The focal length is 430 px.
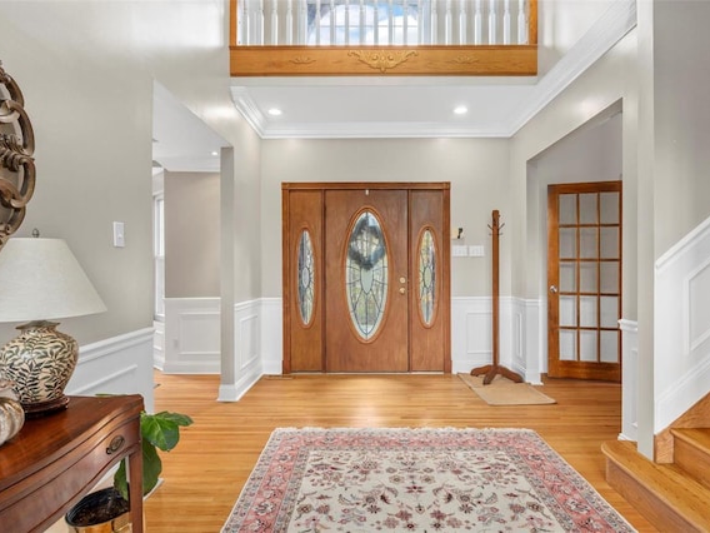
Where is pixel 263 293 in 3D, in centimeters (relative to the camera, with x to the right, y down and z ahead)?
(-96, 28, 455)

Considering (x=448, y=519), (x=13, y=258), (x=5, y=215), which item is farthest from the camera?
(x=448, y=519)

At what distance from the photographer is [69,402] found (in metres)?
1.36

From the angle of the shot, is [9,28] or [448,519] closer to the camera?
[9,28]

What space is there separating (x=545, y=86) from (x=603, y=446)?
2.68 meters

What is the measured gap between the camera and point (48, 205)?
1.63m

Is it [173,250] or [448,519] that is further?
[173,250]

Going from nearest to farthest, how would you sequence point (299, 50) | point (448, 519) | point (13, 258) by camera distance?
point (13, 258), point (448, 519), point (299, 50)

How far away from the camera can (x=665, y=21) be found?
2116 millimetres

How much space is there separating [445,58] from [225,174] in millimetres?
2051

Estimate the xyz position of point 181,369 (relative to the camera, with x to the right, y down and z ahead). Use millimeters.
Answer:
(-1839, 1098, 4665)

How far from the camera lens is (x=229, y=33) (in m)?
3.54

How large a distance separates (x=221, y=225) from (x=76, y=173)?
6.36ft

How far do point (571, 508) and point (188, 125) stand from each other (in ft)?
10.8

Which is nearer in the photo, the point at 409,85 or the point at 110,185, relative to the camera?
the point at 110,185

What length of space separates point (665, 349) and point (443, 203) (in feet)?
8.88

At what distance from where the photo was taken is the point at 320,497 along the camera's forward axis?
6.97ft

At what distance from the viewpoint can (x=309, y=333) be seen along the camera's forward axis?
15.0ft

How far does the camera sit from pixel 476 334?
453 centimetres

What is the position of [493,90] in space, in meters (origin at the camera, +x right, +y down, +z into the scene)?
(1.16, -1.47, 3.60)

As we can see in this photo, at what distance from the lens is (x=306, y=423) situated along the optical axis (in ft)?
10.3

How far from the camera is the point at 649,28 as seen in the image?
2.14m

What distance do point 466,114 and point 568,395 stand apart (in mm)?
2731
